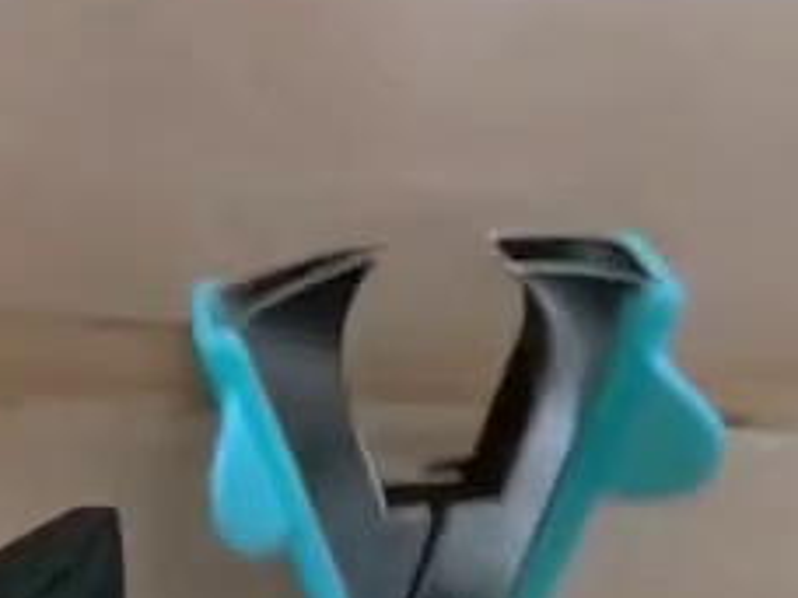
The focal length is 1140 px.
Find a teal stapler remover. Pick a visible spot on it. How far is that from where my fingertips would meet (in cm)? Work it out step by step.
Where the fingertips would meet: at (490, 545), depth ≈ 10.9 cm
Teal stapler remover: at (425, 557), depth ≈ 12.6 cm
Ahead = object depth - fingertip depth = 12.6 - 10.9 = 1.7 cm
Right of the fingertips ≈ -0.6 cm
Down from the fingertips ≈ 0.4 cm
Distance = √(ahead² + right² + down²) = √(1.7² + (-0.6)² + 0.4²) = 1.8 cm
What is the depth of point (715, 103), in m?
0.129
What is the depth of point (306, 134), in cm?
12.4
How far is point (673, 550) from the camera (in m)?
0.151
